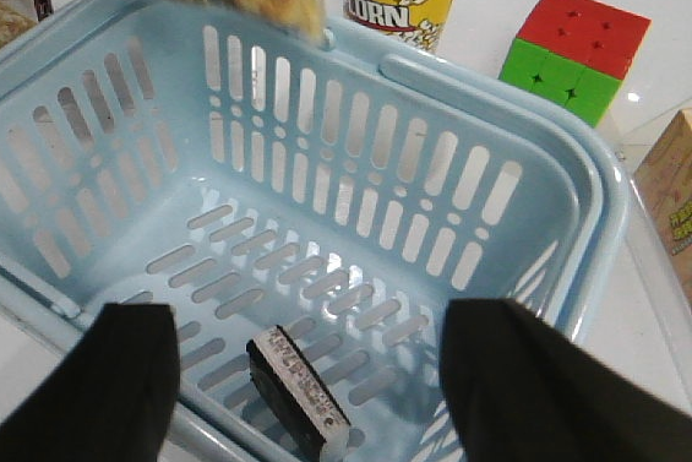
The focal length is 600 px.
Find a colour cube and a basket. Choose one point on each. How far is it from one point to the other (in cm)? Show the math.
Colour cube: pixel (573, 49), depth ≈ 48.0 cm
Basket: pixel (154, 148), depth ≈ 45.0 cm
Offset in the image plane ≈ 33.4 cm
Depth offset = 48.0 - 45.0 = 3.0 cm
Straight-line distance = √(offset in the image plane² + depth offset²) = √(33.4² + 3.0²) = 33.5 cm
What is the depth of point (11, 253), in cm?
36.4
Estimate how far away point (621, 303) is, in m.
0.447
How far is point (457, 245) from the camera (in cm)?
39.0
